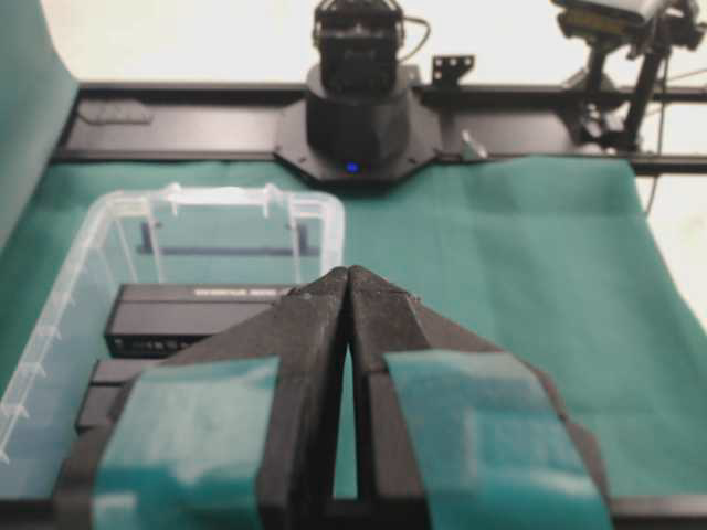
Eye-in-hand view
Operator: I need to know which is nearer the camera, the surface at x=318, y=239 or the surface at x=537, y=269.
Robot: The surface at x=318, y=239.
Operator: How much extra distance from the camera does the surface at x=186, y=55 have compared with the surface at x=682, y=309?
Robot: Around 144.0 cm.
Operator: Assess if the surface at x=235, y=53 is at a larger distance from the camera than the surface at x=637, y=267. Write 1 for yes and 0 for no.
Robot: 1
Operator: please estimate depth for the surface at x=420, y=257
Robot: Around 73.1 cm.
Operator: Now find how far the surface at x=186, y=55 is from the surface at x=420, y=257.
Robot: Around 160.6 cm.
